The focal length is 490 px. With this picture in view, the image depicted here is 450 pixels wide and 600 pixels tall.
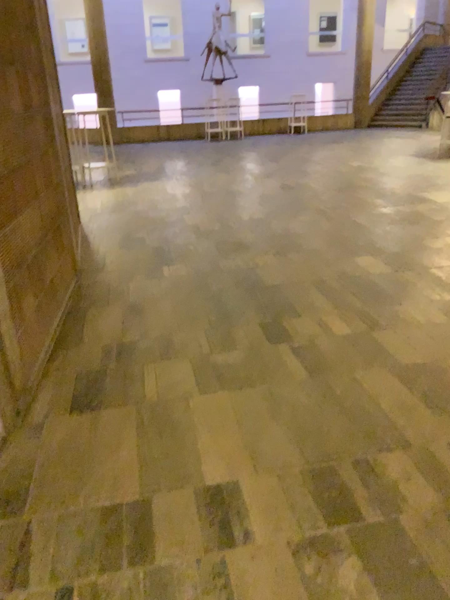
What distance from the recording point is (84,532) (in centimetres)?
173

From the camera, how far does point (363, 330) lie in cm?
305

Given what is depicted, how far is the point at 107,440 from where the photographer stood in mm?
2186

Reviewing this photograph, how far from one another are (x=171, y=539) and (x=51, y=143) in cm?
306

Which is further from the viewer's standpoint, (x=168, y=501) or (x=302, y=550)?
(x=168, y=501)

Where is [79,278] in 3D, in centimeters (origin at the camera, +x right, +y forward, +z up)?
(-120, 411, 12)

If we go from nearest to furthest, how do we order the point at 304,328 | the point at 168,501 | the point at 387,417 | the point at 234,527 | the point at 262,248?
the point at 234,527 → the point at 168,501 → the point at 387,417 → the point at 304,328 → the point at 262,248

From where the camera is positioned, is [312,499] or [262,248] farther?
[262,248]

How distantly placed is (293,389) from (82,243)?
10.3 feet

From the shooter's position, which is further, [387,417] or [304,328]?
[304,328]

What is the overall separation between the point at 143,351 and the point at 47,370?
0.55m

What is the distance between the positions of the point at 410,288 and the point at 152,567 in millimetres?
2773

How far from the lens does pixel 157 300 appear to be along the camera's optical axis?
3652 millimetres

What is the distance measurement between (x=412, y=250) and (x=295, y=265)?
113cm

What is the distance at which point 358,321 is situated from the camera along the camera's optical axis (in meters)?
3.18

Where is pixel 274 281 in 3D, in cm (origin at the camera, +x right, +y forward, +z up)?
(39, 387, 10)

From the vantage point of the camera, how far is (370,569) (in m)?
1.54

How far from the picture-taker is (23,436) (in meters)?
2.23

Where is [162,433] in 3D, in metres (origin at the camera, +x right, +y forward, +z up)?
(-0.28, 2.21, -0.63)

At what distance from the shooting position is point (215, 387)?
2559 mm

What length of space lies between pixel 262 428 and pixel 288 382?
0.41 metres

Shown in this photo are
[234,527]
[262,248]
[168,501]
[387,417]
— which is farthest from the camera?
[262,248]

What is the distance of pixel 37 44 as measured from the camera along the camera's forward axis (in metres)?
3.49
